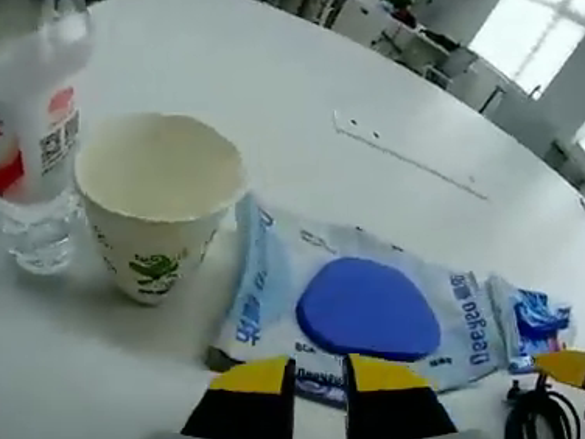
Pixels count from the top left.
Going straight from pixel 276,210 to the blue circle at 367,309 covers 10 cm.
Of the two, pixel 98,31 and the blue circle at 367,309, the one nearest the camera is the blue circle at 367,309.
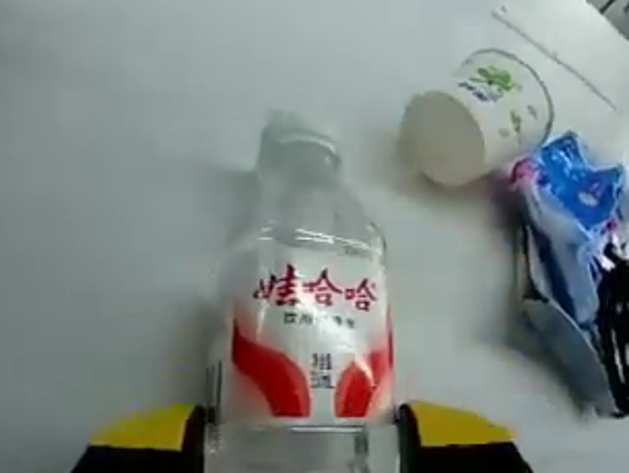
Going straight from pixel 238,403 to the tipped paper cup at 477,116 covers 17 cm.
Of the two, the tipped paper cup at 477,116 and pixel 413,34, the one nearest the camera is the tipped paper cup at 477,116.
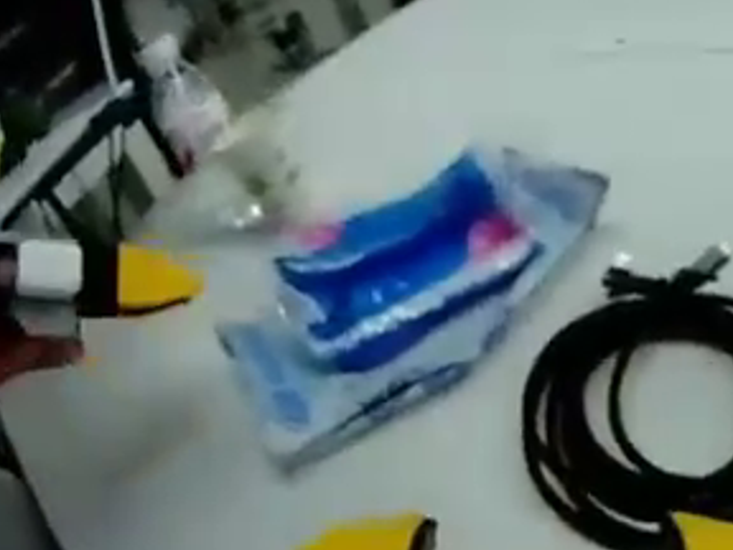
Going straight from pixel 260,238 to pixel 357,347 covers 21 cm.
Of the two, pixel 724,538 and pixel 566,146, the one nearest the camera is pixel 724,538.
